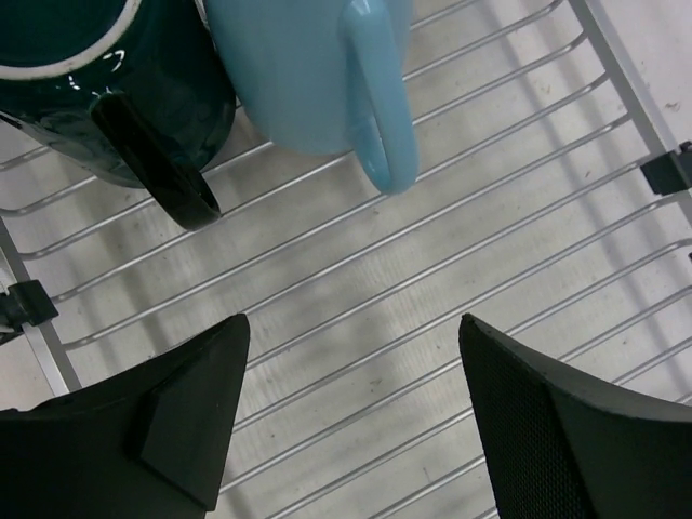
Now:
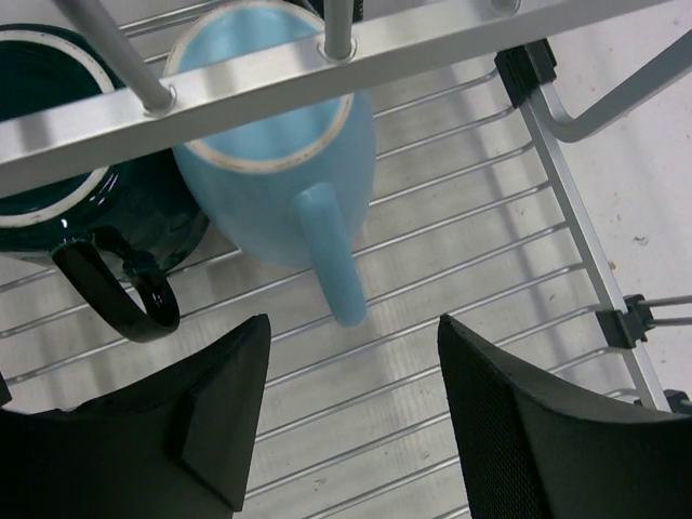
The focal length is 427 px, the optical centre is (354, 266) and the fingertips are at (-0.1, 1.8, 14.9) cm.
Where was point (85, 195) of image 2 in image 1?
[118, 37]
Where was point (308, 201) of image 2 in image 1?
[360, 12]
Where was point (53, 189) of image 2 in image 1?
[83, 34]
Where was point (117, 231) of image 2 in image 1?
[149, 97]
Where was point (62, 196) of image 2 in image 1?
[93, 40]
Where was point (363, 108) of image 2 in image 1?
out of view
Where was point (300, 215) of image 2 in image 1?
[351, 33]
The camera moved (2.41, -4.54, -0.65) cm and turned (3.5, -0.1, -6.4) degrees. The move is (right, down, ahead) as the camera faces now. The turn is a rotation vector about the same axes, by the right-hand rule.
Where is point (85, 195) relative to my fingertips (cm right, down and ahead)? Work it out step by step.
In image 1: (118, 37)
Lens distortion: small
Without the rotation = (118, 37) rotated by (-3.5, 0.1, 6.4) degrees = (151, 46)
Parallax in y = 46 - 195 = -149 px
Pixels from centre = 46 - 266 = -220 px
Depth = (focal length * move down - pixels from centre * move ahead) / parallax = (427 * (-4.54) - (-220) * (-0.65)) / (-149) = (-1938.58 - 143) / (-149) = -2081.58 / (-149) = 14.0 cm
Right of the camera = (x - centre x) * depth / focal length = (85 - 354) * 14.0 / 427 = -8.8 cm
Down from the camera = (y - centre y) * depth / focal length = (195 - 266) * 14.0 / 427 = -2.3 cm
From the fingertips = (right, down, depth) - fingertips = (-8.8, -2.3, 14.0) - (-0.1, 1.8, 14.9) = (-8.7, -4.1, -0.9) cm
If I closed now, would that point be between the fingertips? no
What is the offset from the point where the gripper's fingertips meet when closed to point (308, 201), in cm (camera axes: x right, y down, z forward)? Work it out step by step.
In image 1: (360, 12)
Lens distortion: small
Without the rotation = (360, 12) rotated by (-3.5, 0.1, 6.4) degrees = (386, 48)
Parallax in y = 48 - 201 = -153 px
Pixels from centre = 48 - 266 = -218 px
Depth = (focal length * move down - pixels from centre * move ahead) / parallax = (427 * (-4.54) - (-218) * (-0.65)) / (-153) = (-1938.58 - 141.7) / (-153) = -2080.28 / (-153) = 13.6 cm
Right of the camera = (x - centre x) * depth / focal length = (308 - 354) * 13.6 / 427 = -1.5 cm
Down from the camera = (y - centre y) * depth / focal length = (201 - 266) * 13.6 / 427 = -2.1 cm
From the fingertips = (right, down, depth) - fingertips = (-1.5, -2.1, 13.6) - (-0.1, 1.8, 14.9) = (-1.4, -3.9, -1.3) cm
If I closed now, would that point be between the fingertips? no
